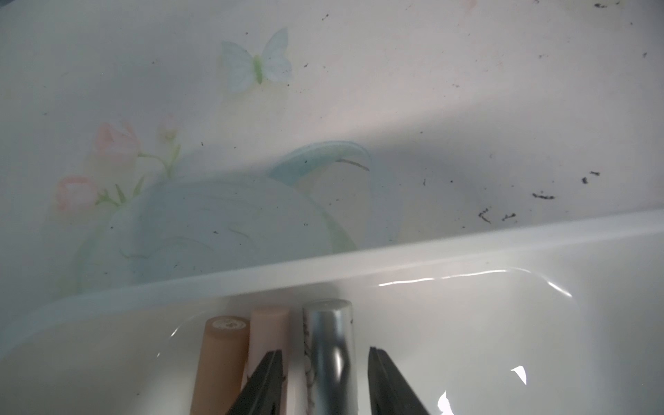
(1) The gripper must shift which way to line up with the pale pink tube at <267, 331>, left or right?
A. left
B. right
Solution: A.
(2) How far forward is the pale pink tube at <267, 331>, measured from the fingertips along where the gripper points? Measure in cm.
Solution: 1.1 cm
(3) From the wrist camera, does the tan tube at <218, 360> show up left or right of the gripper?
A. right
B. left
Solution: B.
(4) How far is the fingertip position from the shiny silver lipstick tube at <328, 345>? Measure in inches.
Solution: 0.3 in
